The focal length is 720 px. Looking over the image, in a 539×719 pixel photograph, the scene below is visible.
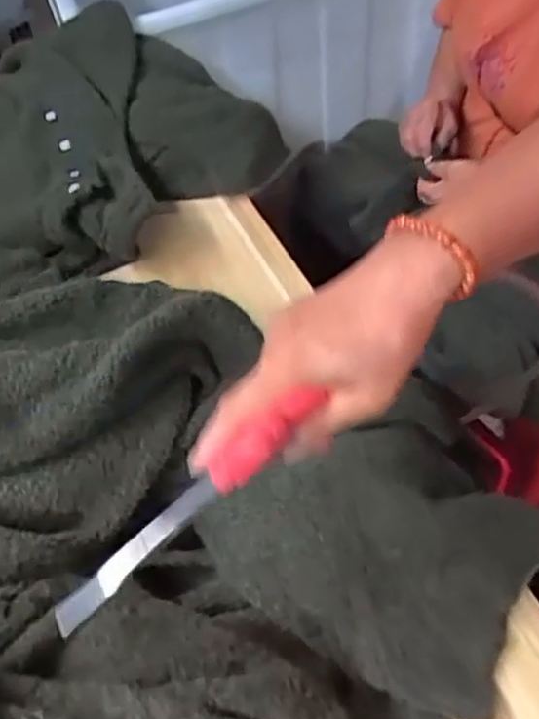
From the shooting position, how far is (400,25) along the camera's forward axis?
1.21 metres

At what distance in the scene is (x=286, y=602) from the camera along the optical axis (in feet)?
1.73

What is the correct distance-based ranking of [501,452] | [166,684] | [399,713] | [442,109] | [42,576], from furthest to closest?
[501,452]
[442,109]
[399,713]
[42,576]
[166,684]

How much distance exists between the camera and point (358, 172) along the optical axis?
1123 mm

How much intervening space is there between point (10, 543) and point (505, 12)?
0.78 m

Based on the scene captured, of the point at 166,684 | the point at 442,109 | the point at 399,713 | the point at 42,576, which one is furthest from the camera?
the point at 442,109

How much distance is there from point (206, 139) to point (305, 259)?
30.1 cm

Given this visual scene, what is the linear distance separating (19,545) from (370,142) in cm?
85.8

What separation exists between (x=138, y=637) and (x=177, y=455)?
150 mm

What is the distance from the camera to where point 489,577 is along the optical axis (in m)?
0.56

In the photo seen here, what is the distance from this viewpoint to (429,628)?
1.772 ft

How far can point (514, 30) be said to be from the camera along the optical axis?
815 mm

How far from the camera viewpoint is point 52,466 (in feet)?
1.69

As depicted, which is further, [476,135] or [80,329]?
[476,135]

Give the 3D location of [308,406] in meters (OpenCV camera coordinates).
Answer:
(0.020, 0.024, 0.376)

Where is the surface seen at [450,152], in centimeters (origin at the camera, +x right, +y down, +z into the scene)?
(23.6, -27.1, 93.9)

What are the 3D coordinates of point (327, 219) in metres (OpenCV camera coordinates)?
(0.092, -0.222, 1.135)

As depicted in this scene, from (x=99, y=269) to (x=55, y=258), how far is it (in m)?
0.05

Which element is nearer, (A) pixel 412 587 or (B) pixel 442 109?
(A) pixel 412 587

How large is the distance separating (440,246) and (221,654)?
0.935 ft

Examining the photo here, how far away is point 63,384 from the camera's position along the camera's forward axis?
0.52 meters

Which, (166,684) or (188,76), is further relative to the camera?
(188,76)

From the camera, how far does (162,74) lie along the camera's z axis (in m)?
0.96
